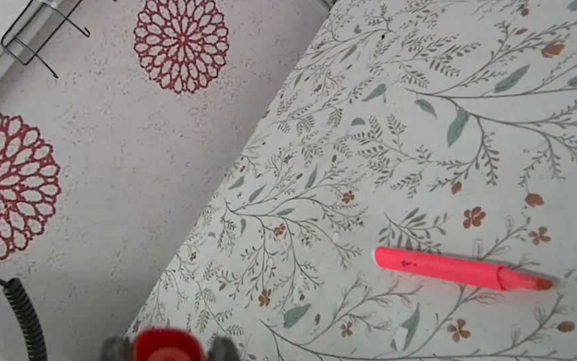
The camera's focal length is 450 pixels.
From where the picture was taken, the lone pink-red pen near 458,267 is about 35 cm away.
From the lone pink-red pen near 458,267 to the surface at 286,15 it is 58 cm.
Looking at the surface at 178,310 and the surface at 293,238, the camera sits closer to the surface at 293,238.
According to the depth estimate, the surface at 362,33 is 65 cm from the camera.
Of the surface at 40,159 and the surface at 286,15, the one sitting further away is the surface at 286,15.
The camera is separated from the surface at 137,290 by 73 cm.
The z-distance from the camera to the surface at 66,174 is 64 cm.
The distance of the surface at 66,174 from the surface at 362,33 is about 48 cm.
